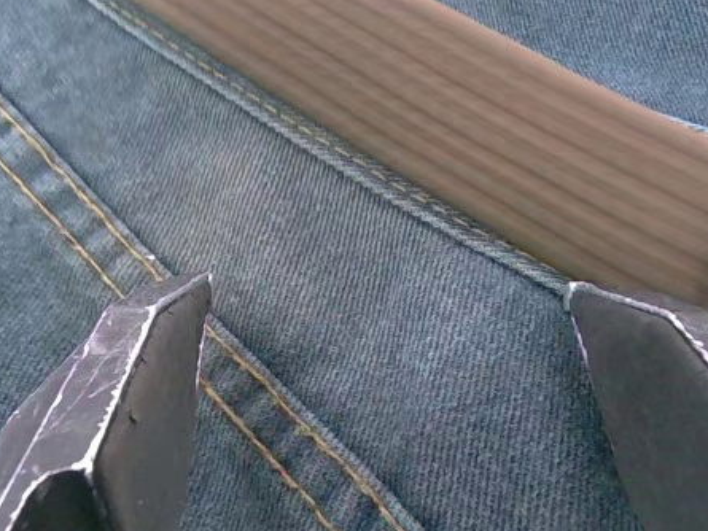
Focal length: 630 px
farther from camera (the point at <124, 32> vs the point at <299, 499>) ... point at <124, 32>
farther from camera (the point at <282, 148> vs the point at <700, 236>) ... point at <282, 148>
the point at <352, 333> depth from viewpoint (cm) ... 10.9
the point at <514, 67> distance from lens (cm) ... 10.9
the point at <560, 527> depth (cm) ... 9.5
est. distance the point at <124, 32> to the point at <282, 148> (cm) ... 4.6
